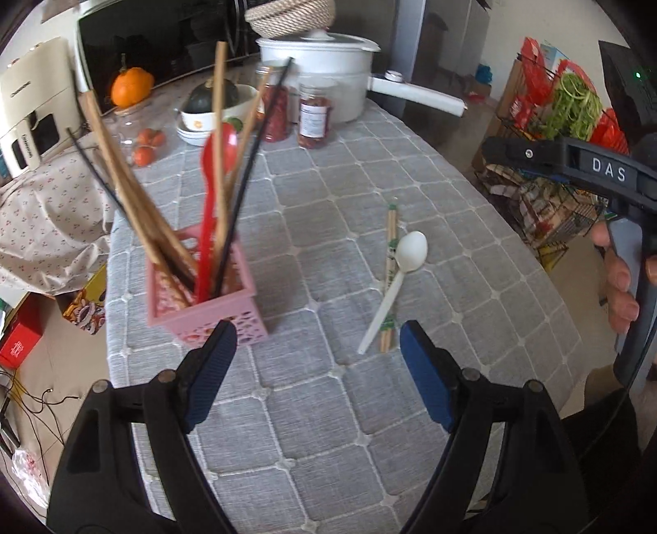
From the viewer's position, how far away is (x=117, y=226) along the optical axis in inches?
11.66

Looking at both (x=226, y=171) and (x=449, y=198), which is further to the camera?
(x=449, y=198)

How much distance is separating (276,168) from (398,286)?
0.255m

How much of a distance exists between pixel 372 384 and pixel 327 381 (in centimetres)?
4.1

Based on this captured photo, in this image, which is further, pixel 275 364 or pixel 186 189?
pixel 186 189

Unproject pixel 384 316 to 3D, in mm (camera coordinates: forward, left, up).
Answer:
(240, -67, -57)

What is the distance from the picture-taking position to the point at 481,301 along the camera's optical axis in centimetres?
25.4

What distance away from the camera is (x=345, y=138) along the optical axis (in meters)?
0.432

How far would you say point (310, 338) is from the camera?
23.2cm

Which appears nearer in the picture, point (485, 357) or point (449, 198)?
point (485, 357)

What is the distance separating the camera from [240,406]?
0.190m

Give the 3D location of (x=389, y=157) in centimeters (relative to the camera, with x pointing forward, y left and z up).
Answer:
(40.7, -12.7, 17.7)

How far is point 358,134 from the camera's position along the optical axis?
1.451 feet

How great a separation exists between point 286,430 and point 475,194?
438mm

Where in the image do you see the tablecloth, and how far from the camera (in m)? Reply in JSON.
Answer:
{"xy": [329, 431], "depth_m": 0.181}

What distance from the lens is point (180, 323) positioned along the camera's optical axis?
14.6cm

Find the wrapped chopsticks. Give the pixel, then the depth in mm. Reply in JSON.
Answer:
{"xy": [390, 262], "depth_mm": 279}

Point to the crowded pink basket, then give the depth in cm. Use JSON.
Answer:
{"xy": [207, 306], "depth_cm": 14.5}

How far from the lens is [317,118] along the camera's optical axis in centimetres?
35.8

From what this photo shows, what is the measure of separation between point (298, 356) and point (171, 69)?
1.939ft
